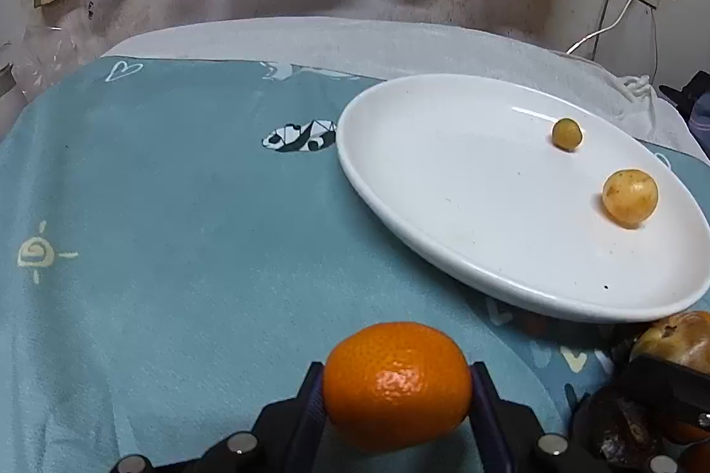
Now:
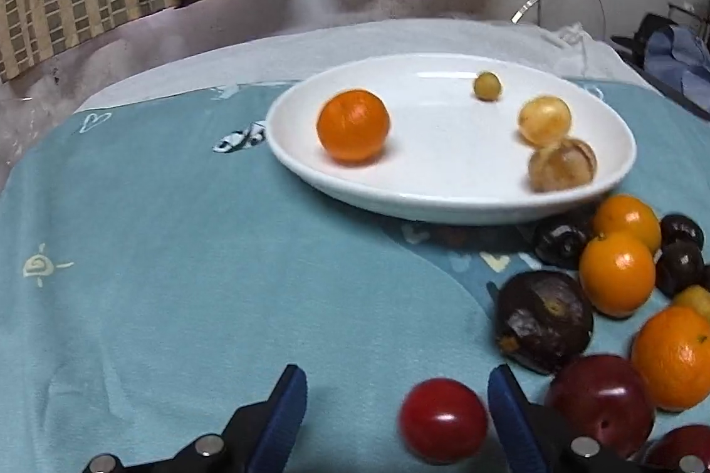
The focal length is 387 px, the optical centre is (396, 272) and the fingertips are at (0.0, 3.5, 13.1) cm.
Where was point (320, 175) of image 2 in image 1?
[398, 218]
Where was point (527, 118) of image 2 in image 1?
[617, 191]
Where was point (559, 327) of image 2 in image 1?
[640, 454]
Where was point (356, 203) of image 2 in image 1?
[439, 265]
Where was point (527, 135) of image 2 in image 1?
[611, 207]
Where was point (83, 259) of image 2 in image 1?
[93, 253]
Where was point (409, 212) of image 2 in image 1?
[496, 291]
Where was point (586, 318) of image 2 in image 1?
[658, 443]
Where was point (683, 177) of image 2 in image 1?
out of view
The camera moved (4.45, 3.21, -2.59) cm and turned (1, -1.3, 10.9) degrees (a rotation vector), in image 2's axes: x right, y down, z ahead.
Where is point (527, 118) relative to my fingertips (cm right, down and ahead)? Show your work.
In image 1: (617, 191)
Lens distortion: too large to triangulate
Estimated depth ≈ 24.0 cm
Right of the camera ≈ 9.0 cm
Down from the camera ≈ -10.6 cm
From the fingertips = (right, down, depth) − fingertips = (9.0, -10.6, 24.0) − (0.0, 3.5, 13.1) = (9.0, -14.1, 10.9) cm
Between the fingers? no
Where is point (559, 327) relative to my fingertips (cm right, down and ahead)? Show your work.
In image 1: (640, 454)
Lens distortion: too large to triangulate
Estimated depth ≈ 13.7 cm
Right of the camera ≈ 6.2 cm
Down from the camera ≈ 2.1 cm
From the fingertips = (right, down, depth) − fingertips = (6.2, 2.1, 13.7) − (0.0, 3.5, 13.1) = (6.2, -1.4, 0.6) cm
Between the fingers? no
